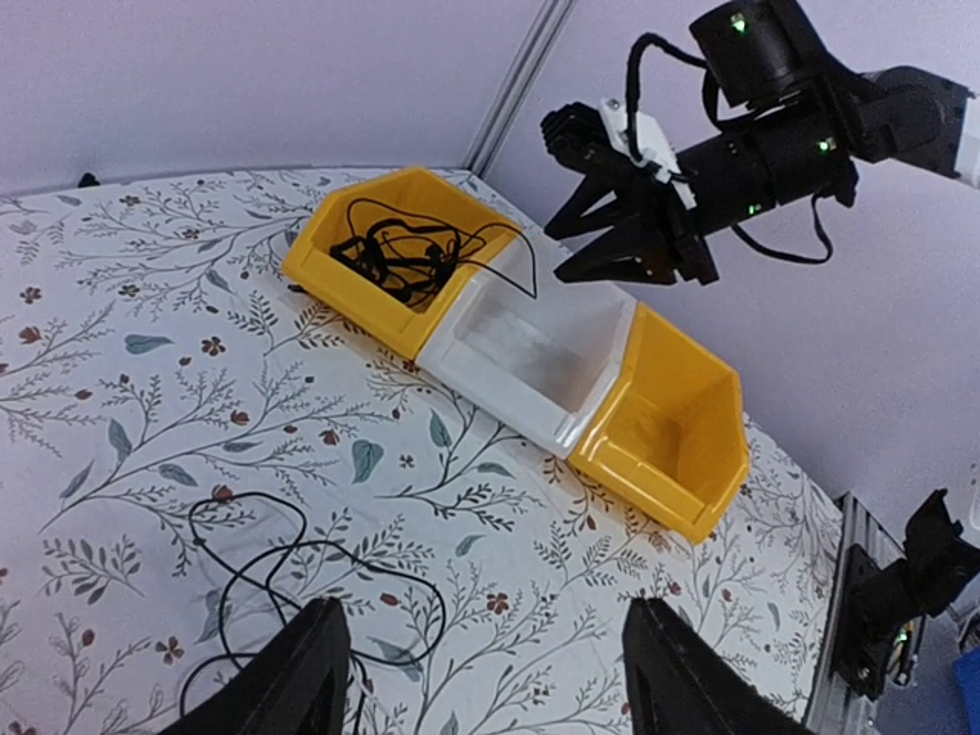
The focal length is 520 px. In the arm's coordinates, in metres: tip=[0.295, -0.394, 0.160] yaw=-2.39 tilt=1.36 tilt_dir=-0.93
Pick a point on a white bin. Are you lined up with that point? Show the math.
White bin: pixel (539, 360)
Spot straight below the gripper: (328, 730)
Error right in the picture ≈ 0.123 m
Error up in the picture ≈ 0.313 m
Picture right, in the arm's axes = (cos(yaw), sin(yaw)) = (cos(-2.39), sin(-2.39)) = (-0.731, -0.683)
Picture up, in the arm's axes = (-sin(yaw), cos(yaw)) = (0.683, -0.731)
Move = error right × picture right + error up × picture up = 0.123 × (-0.731, -0.683) + 0.313 × (0.683, -0.731) = (0.124, -0.313) m
New position = tip + move = (0.295, -0.394) + (0.124, -0.313) = (0.419, -0.707) m
Distance to move = √(0.124² + (-0.313)²) = 0.337 m
Lined up (within 0.02 m)? 0.337 ≥ 0.02, so no
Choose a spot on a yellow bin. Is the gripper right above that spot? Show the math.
Yellow bin: pixel (665, 443)
Spot straight below the gripper: (328, 730)
Error right in the picture ≈ 0.251 m
Error up in the picture ≈ 0.262 m
Picture right, in the arm's axes = (cos(yaw), sin(yaw)) = (cos(-2.39), sin(-2.39)) = (-0.731, -0.683)
Picture up, in the arm's axes = (-sin(yaw), cos(yaw)) = (0.683, -0.731)
Move = error right × picture right + error up × picture up = 0.251 × (-0.731, -0.683) + 0.262 × (0.683, -0.731) = (-0.005, -0.363) m
New position = tip + move = (0.295, -0.394) + (-0.005, -0.363) = (0.290, -0.757) m
Distance to move = √((-0.005)² + (-0.363)²) = 0.363 m
Lined up (within 0.02 m)? 0.363 ≥ 0.02, so no
